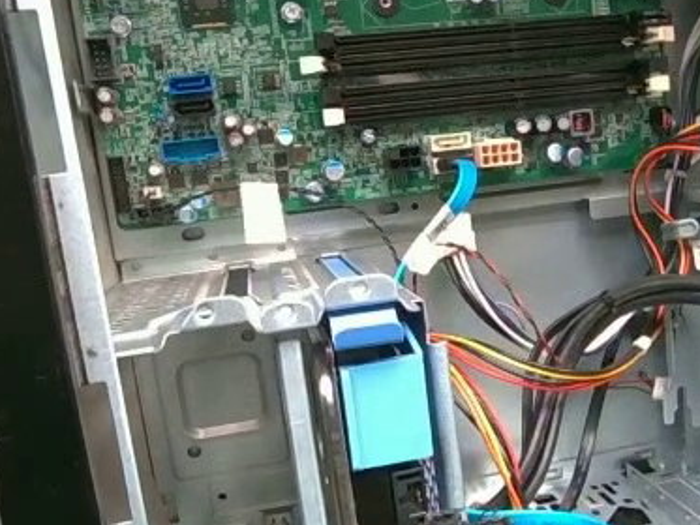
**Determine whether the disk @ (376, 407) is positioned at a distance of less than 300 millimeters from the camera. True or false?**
True.

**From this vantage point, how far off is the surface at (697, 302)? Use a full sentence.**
The surface at (697, 302) lies at roughly 273 millimeters from the camera.

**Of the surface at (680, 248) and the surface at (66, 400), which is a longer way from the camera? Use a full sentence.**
Between the surface at (66, 400) and the surface at (680, 248), the one that lies farther from the camera is the surface at (680, 248).

